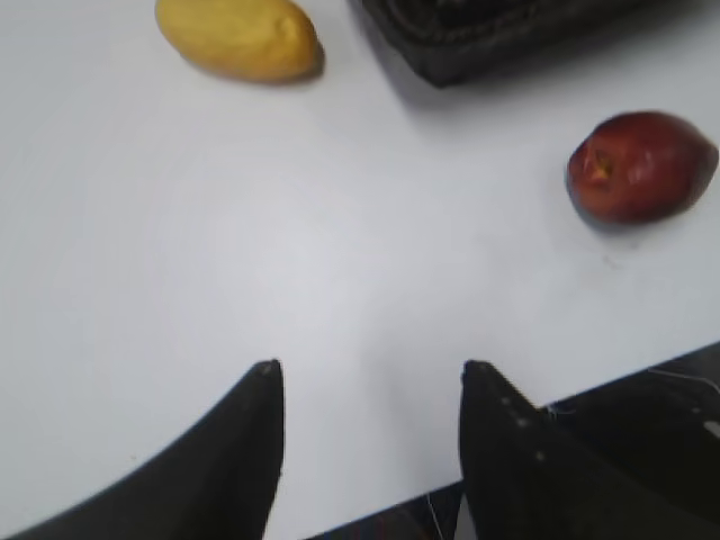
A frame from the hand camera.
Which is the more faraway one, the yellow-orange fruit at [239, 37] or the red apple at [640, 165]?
The more distant is the yellow-orange fruit.
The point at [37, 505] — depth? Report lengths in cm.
Approximately 37.3 cm.
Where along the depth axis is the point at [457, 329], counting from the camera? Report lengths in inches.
Estimated at 15.1 in.
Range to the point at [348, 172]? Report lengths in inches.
Around 16.2 in.
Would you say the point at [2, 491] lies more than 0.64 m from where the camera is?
no
